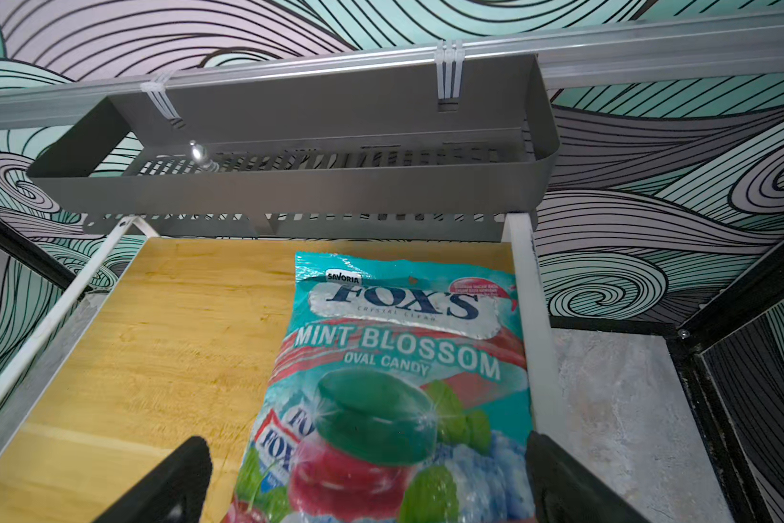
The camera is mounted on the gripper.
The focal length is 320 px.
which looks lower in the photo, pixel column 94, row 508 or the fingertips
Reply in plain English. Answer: In the photo, pixel column 94, row 508 appears lower than the fingertips.
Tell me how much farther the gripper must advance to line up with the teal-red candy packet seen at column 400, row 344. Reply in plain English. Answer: In the gripper's forward direction, the gap from the tips to the teal-red candy packet seen at column 400, row 344 measures 5.0 cm.
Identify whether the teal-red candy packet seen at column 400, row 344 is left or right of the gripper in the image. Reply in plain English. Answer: To bring the tool in line with the teal-red candy packet seen at column 400, row 344, nudge it right.
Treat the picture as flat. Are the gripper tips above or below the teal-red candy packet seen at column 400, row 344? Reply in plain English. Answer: In the picture, the gripper tips are below the teal-red candy packet seen at column 400, row 344.
